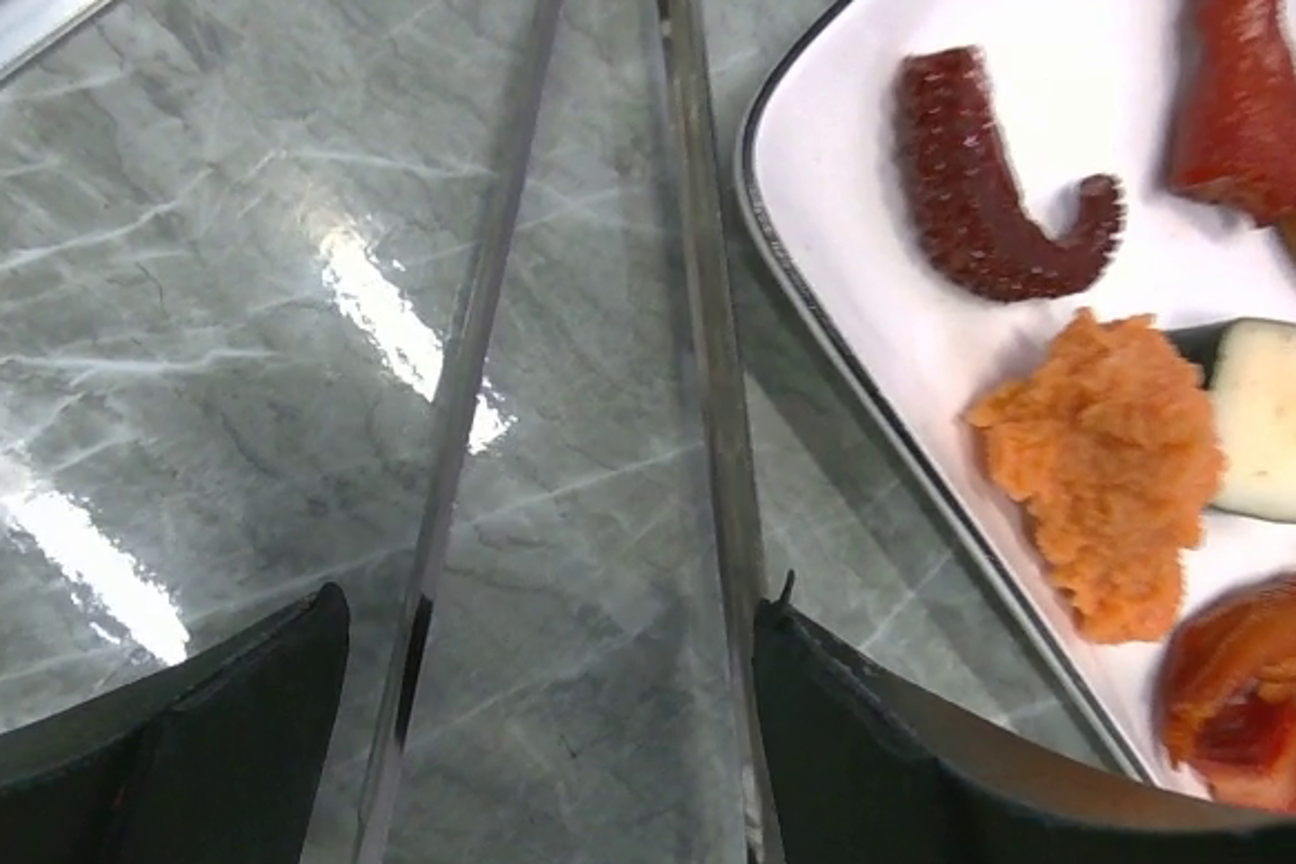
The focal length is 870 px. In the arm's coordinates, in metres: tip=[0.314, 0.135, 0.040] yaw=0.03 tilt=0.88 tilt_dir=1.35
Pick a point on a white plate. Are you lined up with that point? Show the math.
White plate: pixel (1081, 49)
Going straight down, the gripper lands at: (513, 593)
Gap right in the picture ~ 0.114 m
Gap up in the picture ~ 0.115 m
Picture right, in the arm's axes = (cos(yaw), sin(yaw)) = (cos(0.03), sin(0.03)) = (1.000, 0.030)
Picture up, in the arm's axes = (-sin(yaw), cos(yaw)) = (-0.030, 1.000)
Move = gap right * picture right + gap up * picture up = 0.114 * (1.000, 0.030) + 0.115 * (-0.030, 1.000) = (0.111, 0.118) m
New position = tip + move = (0.314, 0.135) + (0.111, 0.118) = (0.425, 0.253) m
Distance to move = sqrt(0.111**2 + 0.118**2) = 0.162 m
Lined up (within 0.02 m)? 0.162 >= 0.02, so no
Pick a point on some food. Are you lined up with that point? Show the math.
Food: pixel (981, 240)
Going straight down, the gripper lands at: (513, 593)
Gap right in the picture ~ 0.084 m
Gap up in the picture ~ 0.071 m
Picture right, in the arm's axes = (cos(yaw), sin(yaw)) = (cos(0.03), sin(0.03)) = (1.000, 0.030)
Picture up, in the arm's axes = (-sin(yaw), cos(yaw)) = (-0.030, 1.000)
Move = gap right * picture right + gap up * picture up = 0.084 * (1.000, 0.030) + 0.071 * (-0.030, 1.000) = (0.082, 0.074) m
New position = tip + move = (0.314, 0.135) + (0.082, 0.074) = (0.396, 0.209) m
Distance to move = sqrt(0.082**2 + 0.074**2) = 0.110 m
Lined up (within 0.02 m)? 0.110 >= 0.02, so no
